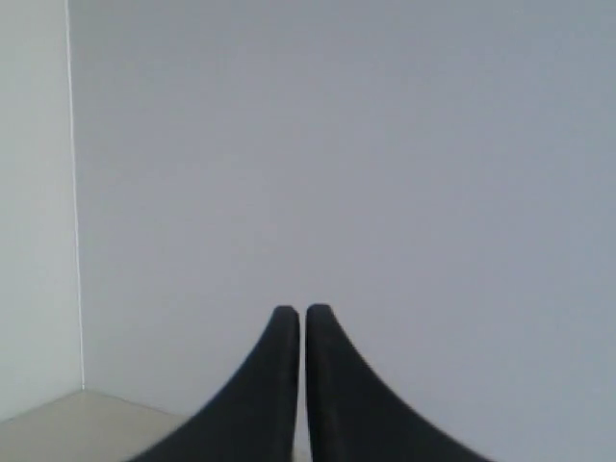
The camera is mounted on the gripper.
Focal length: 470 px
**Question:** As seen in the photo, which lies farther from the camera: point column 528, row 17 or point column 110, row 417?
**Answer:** point column 110, row 417

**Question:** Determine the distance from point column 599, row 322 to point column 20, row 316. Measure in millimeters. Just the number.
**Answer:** 760

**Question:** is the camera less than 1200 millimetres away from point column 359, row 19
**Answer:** yes

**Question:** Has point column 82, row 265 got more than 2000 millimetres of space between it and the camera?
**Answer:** no

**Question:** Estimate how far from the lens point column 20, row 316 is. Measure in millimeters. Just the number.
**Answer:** 690

